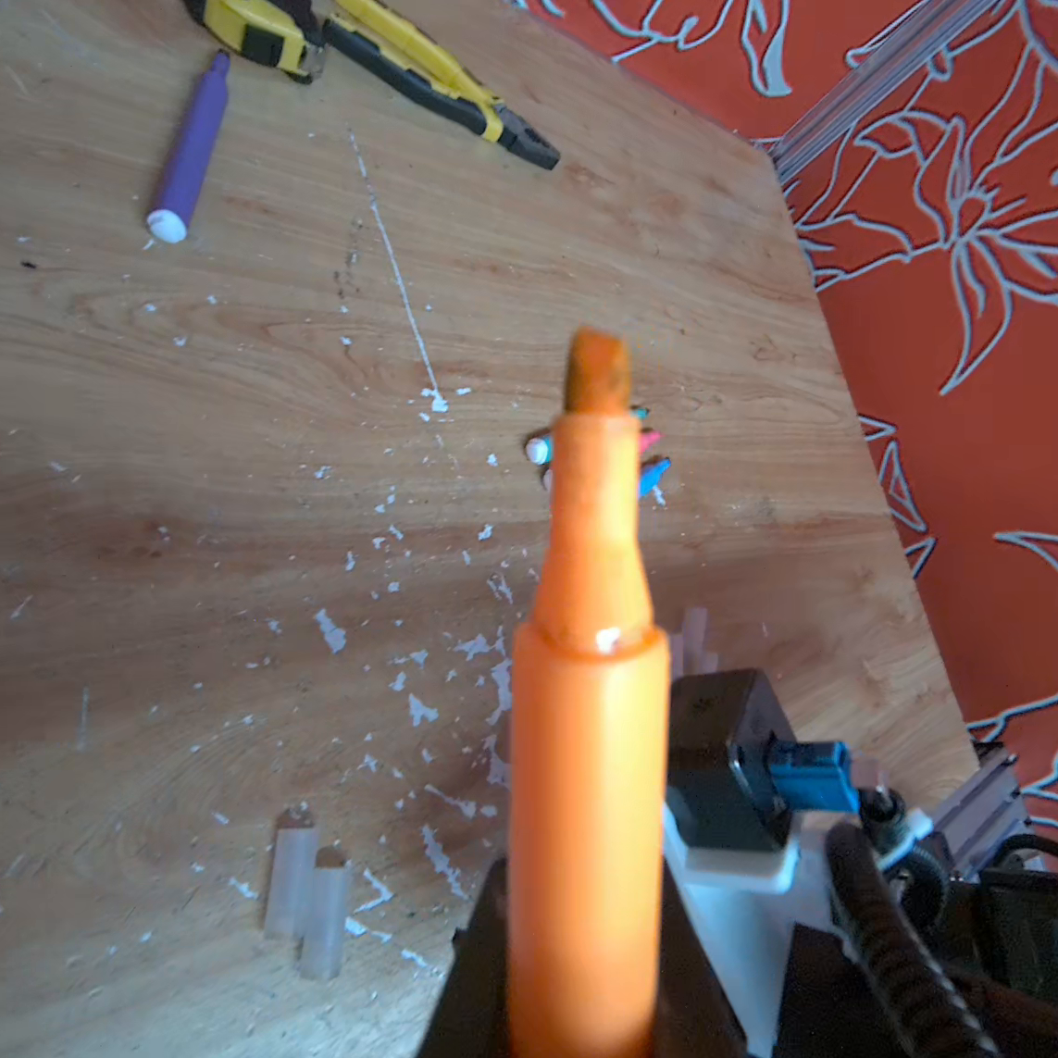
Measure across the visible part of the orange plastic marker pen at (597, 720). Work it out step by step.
Real size ≈ 1.5 cm
Edges: (513, 719), (667, 722)
Apparent size = √((667 - 513)² + (722 - 719)²) = 154 px
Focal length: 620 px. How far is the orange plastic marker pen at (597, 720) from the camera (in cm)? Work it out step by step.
Depth = focal length · real size / apparent size = 620 · 1.5 / 154 = 6.0 cm
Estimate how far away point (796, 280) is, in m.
0.721
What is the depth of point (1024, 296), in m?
0.657
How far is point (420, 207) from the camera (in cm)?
40.0
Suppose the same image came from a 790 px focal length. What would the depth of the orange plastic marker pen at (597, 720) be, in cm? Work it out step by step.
Depth = focal length · real size / apparent size = 790 · 1.5 / 154 = 7.7 cm
